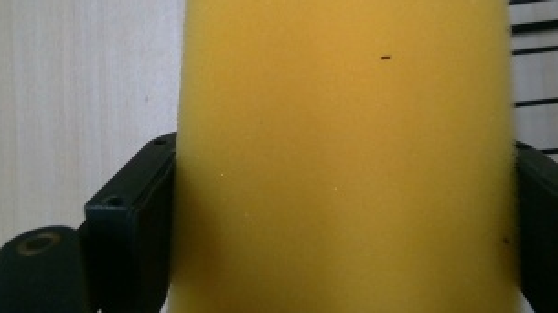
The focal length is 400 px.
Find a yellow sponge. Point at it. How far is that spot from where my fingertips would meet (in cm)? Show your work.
Where the fingertips would meet: pixel (325, 147), depth ≈ 11.2 cm
Yellow sponge: pixel (344, 229), depth ≈ 7.3 cm
Ahead = object depth − fingertip depth = 7.3 − 11.2 = -3.9 cm
Right of the fingertips ≈ 0.1 cm
Down from the fingertips ≈ 1.3 cm
Total distance = √(ahead² + right² + down²) = √((-3.9)² + 0.1² + 1.3²) = 4.1 cm
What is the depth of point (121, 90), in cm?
18.5
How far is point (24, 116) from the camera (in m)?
0.188
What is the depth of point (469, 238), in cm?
7.3
